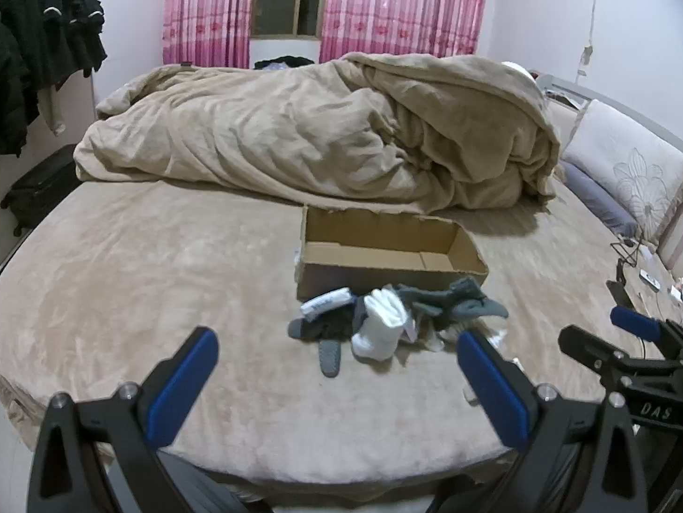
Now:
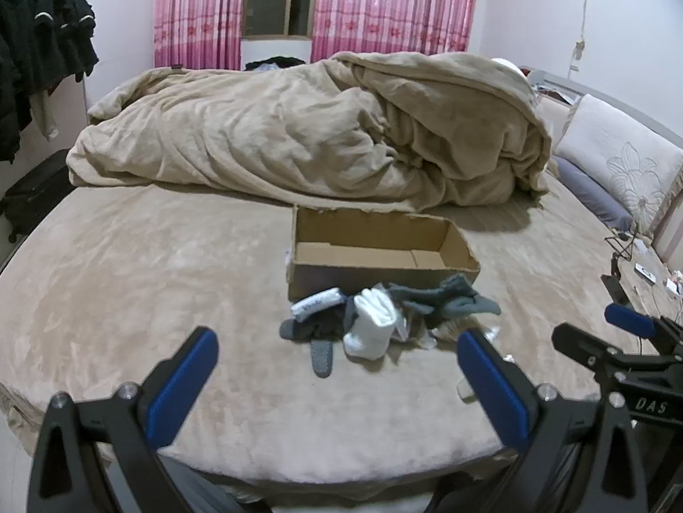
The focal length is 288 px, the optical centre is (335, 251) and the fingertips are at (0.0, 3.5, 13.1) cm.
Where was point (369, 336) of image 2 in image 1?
[378, 337]
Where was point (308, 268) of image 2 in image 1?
[318, 267]
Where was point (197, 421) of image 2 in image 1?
[203, 420]
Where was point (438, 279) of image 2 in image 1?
[447, 282]
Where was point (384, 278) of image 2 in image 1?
[393, 280]
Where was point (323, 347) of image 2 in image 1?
[331, 347]
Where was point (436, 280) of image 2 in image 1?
[445, 282]
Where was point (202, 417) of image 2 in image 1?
[208, 416]
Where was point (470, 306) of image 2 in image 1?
[478, 309]
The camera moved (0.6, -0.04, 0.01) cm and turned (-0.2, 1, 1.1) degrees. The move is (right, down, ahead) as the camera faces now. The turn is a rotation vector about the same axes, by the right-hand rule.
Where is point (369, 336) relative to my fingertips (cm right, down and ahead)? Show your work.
In image 1: (378, 337)
Lens distortion: small
Without the rotation = (378, 337) rotated by (0.2, -1, -1.1) degrees = (374, 335)
Disparity in x = 374 - 369 = 5 px, too small to triangulate
Depth by eye ≈ 28.2 cm
Right of the camera ≈ 3.4 cm
Down from the camera ≈ 8.6 cm
From the fingertips = (right, down, depth) - fingertips = (3.4, 8.6, 28.2) - (0.0, 3.5, 13.1) = (3.4, 5.1, 15.1) cm
Between the fingers? no
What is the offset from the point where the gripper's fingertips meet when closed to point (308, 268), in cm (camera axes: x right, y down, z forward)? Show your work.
In image 1: (318, 267)
Lens distortion: small
Without the rotation = (318, 267) rotated by (0.2, -1, -1.1) degrees = (313, 266)
Disparity in x = 313 - 308 = 5 px, too small to triangulate
Depth by eye ≈ 32.6 cm
Right of the camera = (x - centre x) * depth / focal length = (308 - 335) * 32.6 / 288 = -3.1 cm
Down from the camera = (y - centre y) * depth / focal length = (268 - 251) * 32.6 / 288 = 1.9 cm
From the fingertips = (right, down, depth) - fingertips = (-3.1, 1.9, 32.6) - (0.0, 3.5, 13.1) = (-3.1, -1.6, 19.5) cm
Between the fingers? no
